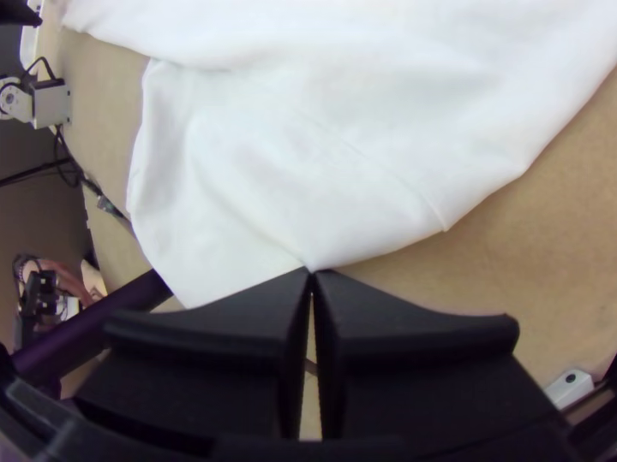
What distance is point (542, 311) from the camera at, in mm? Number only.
119
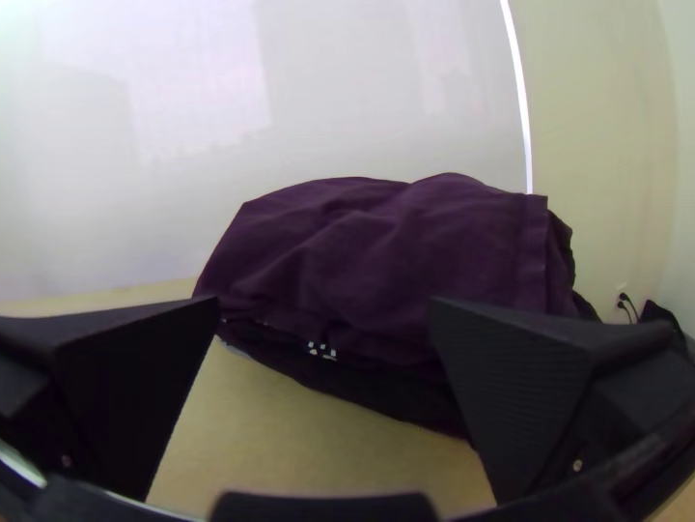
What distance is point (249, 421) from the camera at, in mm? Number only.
244
